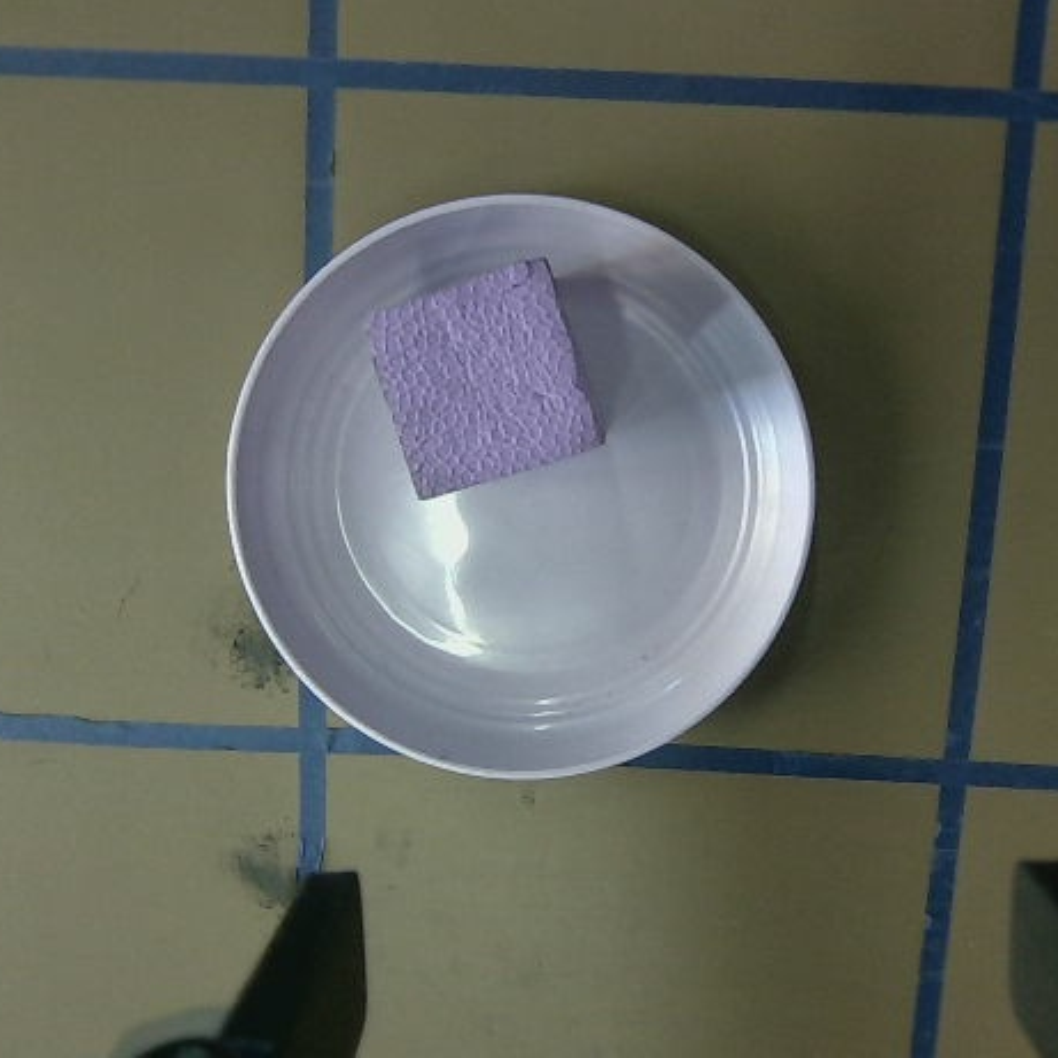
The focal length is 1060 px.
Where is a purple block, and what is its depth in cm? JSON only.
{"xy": [476, 356], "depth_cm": 33.4}
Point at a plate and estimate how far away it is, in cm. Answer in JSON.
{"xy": [535, 623], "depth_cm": 38.8}
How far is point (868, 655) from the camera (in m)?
0.39
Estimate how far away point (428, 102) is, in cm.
36.6
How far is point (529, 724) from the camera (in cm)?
38.4
